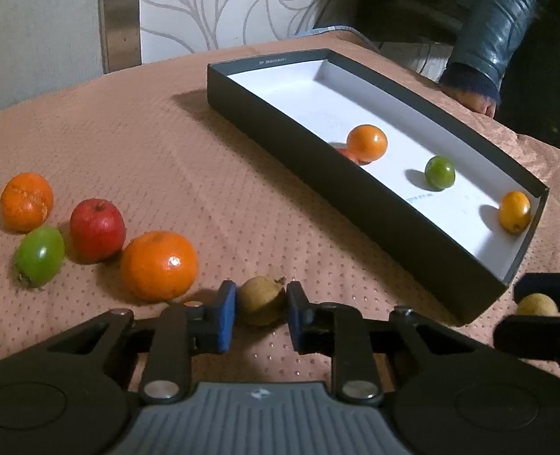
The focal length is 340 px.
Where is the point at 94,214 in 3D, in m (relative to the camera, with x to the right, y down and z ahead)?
(-0.099, -0.006, 0.160)

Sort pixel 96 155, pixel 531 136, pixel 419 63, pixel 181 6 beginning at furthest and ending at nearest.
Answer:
pixel 419 63 > pixel 531 136 > pixel 181 6 > pixel 96 155

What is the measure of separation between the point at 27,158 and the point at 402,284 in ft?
1.007

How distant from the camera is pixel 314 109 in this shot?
332 mm

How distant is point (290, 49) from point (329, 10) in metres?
0.227

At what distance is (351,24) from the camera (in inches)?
24.65

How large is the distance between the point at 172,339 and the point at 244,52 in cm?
45.7

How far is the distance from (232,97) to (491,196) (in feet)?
0.856

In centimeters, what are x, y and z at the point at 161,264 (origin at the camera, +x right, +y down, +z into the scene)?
(-5.4, 1.7, 14.7)

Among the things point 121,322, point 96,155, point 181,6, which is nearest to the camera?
point 121,322

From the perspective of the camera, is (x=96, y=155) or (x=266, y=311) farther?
(x=96, y=155)

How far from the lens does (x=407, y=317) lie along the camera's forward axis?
0.097 metres

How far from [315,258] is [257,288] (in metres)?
0.060

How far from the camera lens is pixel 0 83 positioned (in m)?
0.303

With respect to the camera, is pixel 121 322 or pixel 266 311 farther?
pixel 266 311

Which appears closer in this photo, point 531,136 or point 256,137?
point 256,137

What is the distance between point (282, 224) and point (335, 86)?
0.812ft

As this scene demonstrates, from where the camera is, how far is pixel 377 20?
629 mm

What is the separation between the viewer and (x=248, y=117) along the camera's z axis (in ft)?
0.879

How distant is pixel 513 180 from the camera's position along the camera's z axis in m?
0.265

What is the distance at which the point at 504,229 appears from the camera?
0.247 metres

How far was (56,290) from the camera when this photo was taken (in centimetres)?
15.5

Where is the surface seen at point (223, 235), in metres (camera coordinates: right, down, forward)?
(-0.034, 0.005, 0.203)
